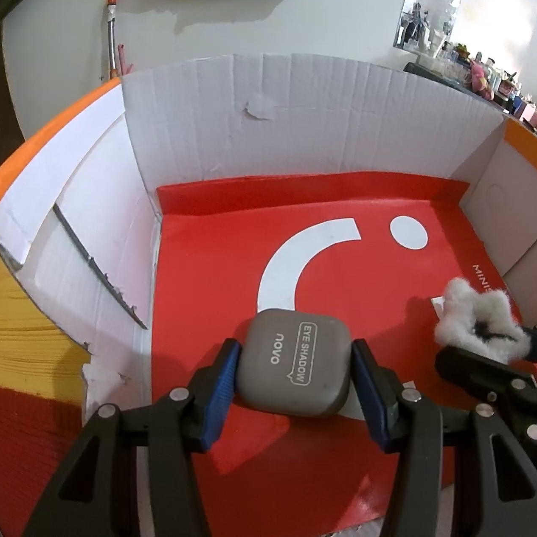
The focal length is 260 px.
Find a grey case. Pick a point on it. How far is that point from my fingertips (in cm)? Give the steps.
Where the fingertips would meet: pixel (294, 346), depth ≈ 13.1 cm
Grey case: pixel (293, 363), depth ≈ 10.3 cm
Ahead = object depth − fingertip depth = 10.3 − 13.1 = -2.8 cm
Right of the fingertips ≈ 0.0 cm
Down from the fingertips ≈ 0.0 cm
Straight-line distance = √(ahead² + right² + down²) = √((-2.8)² + 0.0² + 0.0²) = 2.8 cm
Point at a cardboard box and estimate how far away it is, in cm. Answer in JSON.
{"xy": [269, 102], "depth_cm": 12.4}
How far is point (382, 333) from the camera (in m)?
0.138
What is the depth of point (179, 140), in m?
0.126
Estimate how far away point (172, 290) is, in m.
0.139
